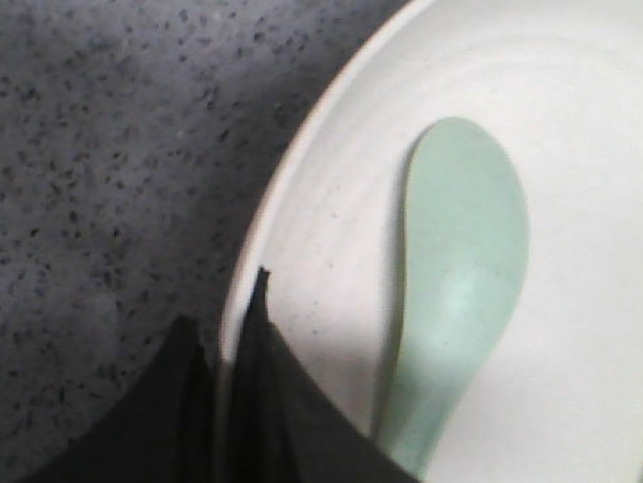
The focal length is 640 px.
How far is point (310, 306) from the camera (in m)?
0.15
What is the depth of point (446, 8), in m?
0.15
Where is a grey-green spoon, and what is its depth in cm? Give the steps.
Location: (464, 199)
Opposite edges: (443, 427), (477, 125)
Span in the image = √((477 - 443)² + (427 - 125)²) = 304 px
Real span ≈ 8.1 cm
Distance = focal length × real span / span in the image = 640 × 8.1 / 304 = 17.1 cm
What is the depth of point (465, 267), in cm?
17.3
